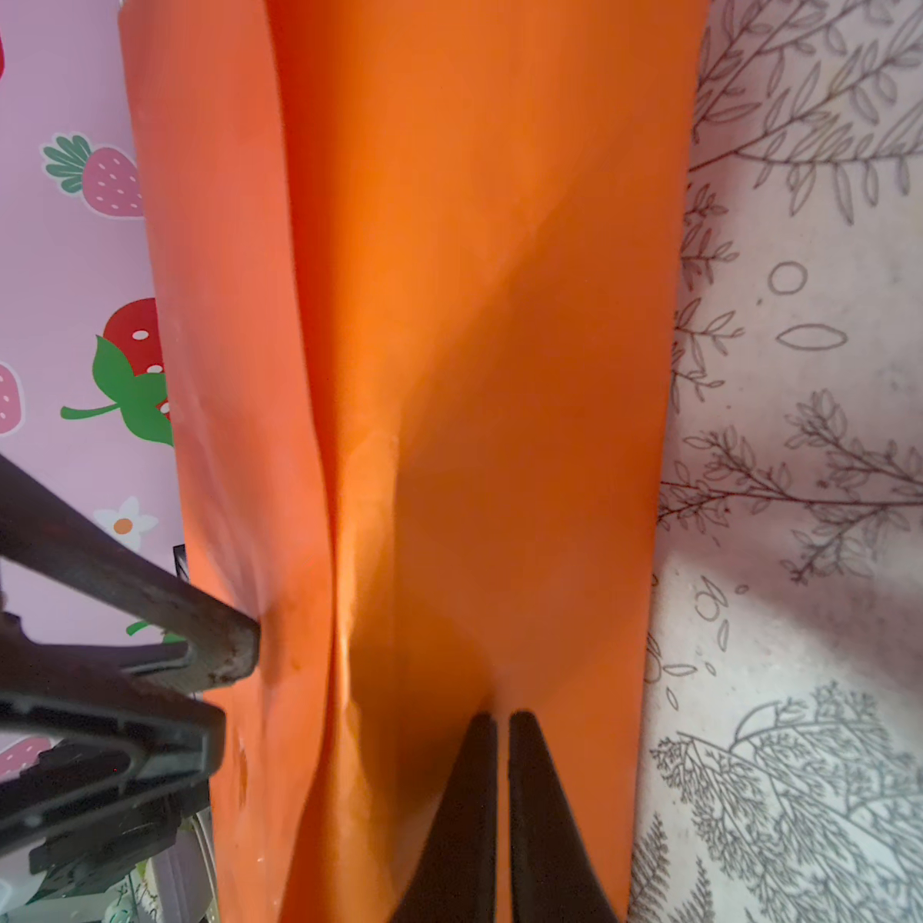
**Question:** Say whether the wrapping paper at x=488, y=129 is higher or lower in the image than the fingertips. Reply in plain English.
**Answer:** The wrapping paper at x=488, y=129 is higher in the image.

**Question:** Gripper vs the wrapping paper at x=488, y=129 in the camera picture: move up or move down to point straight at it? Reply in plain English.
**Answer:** Up, in the camera frame.

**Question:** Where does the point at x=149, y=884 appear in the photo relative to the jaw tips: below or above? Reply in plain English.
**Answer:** The point at x=149, y=884 appears below the jaw tips in the photo.

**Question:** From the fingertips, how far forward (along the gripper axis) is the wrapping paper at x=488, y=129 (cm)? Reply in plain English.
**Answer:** About 1.5cm along the axis.

